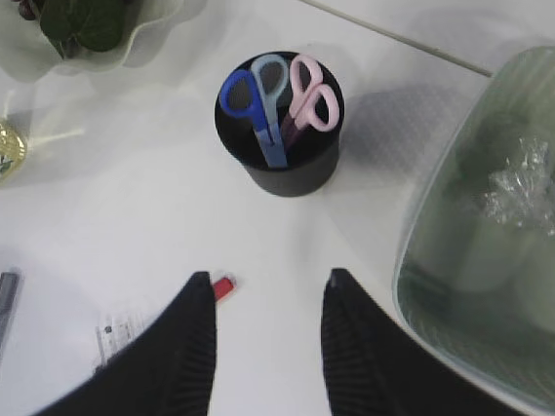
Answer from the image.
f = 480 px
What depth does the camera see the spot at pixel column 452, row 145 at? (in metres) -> Approx. 0.301 m.
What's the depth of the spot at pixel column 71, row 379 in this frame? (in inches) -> Approx. 15.5 in.
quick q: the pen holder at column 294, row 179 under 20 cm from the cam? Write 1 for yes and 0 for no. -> 0
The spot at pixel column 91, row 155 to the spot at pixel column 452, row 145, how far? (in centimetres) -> Approx. 30.1 cm.
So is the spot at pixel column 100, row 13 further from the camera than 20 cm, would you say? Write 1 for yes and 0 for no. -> 1
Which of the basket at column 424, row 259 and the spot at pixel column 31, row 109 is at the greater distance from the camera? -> The spot at pixel column 31, row 109.
